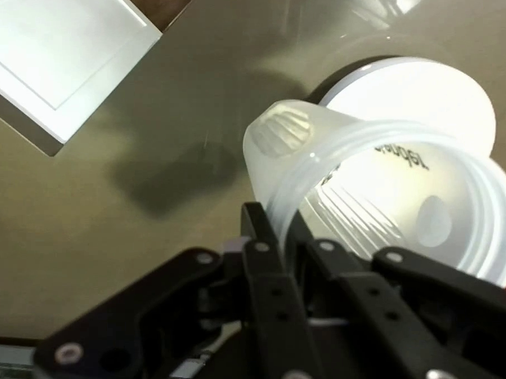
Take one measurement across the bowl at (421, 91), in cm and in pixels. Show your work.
Actual size ≈ 13.0 cm
Edges: (347, 75), (495, 119)
Size in pixels = sqrt((495 - 347)^2 + (119 - 75)^2) = 154 px
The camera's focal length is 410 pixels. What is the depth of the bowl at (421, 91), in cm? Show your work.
Distance = focal length * actual size / size in pixels = 410 * 13.0 / 154 = 34.6 cm
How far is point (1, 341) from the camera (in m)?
0.681
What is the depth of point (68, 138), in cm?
48.1
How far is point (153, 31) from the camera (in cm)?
42.0
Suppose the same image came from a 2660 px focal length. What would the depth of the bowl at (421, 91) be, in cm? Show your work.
Distance = focal length * actual size / size in pixels = 2660 * 13.0 / 154 = 224.5 cm
